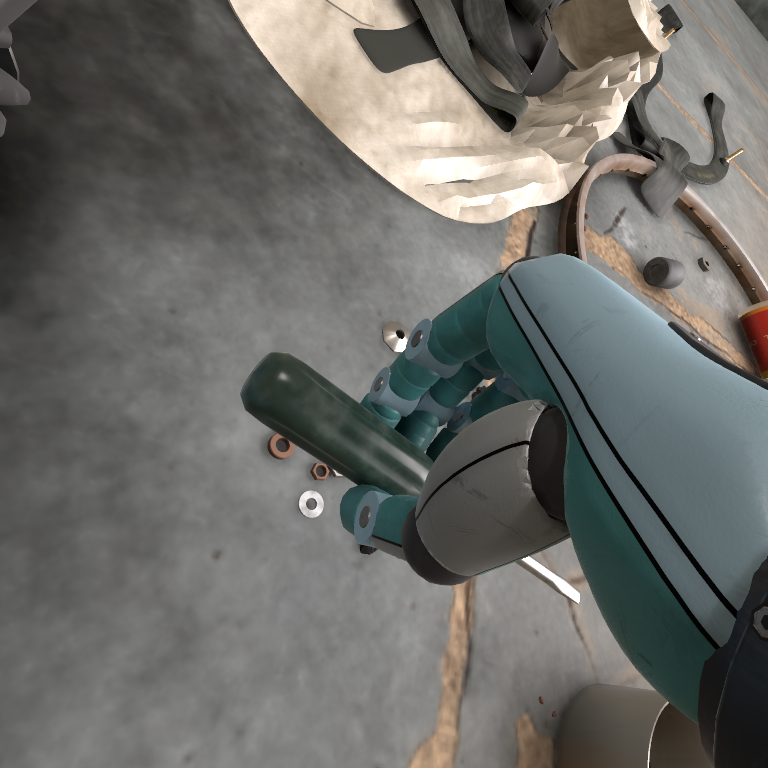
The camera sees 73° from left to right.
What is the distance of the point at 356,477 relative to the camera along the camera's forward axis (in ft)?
0.601

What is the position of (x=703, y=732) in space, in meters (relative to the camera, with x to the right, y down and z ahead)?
(0.041, 0.045, 0.067)

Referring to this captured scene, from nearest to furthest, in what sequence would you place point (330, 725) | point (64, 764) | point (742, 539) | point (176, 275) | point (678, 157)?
point (742, 539) → point (64, 764) → point (330, 725) → point (176, 275) → point (678, 157)

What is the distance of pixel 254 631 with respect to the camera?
287mm

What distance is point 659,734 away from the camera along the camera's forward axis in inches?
15.83

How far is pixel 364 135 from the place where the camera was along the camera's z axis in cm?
48.0

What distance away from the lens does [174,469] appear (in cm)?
29.4

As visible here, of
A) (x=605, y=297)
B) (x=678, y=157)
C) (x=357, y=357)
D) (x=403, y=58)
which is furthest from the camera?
(x=678, y=157)

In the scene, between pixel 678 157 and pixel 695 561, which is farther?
pixel 678 157

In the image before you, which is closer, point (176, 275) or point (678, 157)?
point (176, 275)

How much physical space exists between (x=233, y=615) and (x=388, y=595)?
10.1 centimetres

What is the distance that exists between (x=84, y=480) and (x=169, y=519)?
4.7cm

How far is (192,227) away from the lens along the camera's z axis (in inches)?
13.86

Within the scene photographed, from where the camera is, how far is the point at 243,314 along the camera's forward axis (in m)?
0.351

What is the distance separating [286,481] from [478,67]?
0.555m

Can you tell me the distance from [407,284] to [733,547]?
39.6 cm

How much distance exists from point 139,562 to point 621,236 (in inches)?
26.77

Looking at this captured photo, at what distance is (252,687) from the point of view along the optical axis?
10.92 inches

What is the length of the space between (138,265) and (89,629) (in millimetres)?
205

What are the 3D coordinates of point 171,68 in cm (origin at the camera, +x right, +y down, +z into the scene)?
(-15.8, -23.5, 38.8)

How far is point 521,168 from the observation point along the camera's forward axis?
56.9cm

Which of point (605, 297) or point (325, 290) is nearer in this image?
point (605, 297)

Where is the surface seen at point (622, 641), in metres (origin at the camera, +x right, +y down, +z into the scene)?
(0.037, 0.040, 0.080)
